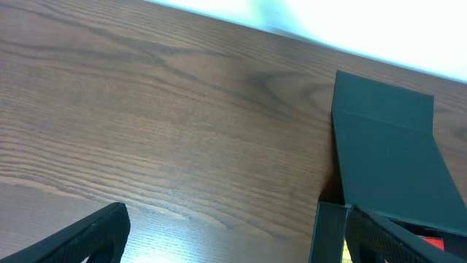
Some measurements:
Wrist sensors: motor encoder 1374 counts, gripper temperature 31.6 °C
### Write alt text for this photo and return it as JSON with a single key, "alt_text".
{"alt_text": "An open dark box with red and yellow contents on a brown wood-grain surface, with gripper fingers at the bottom edge."}

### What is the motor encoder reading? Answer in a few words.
1374 counts

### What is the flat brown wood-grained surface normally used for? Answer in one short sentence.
It is normally used to put things on.

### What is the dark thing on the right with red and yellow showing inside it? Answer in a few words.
an open box

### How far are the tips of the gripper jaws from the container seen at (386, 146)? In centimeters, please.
Around 40.0 centimeters.

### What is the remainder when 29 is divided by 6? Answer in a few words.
5

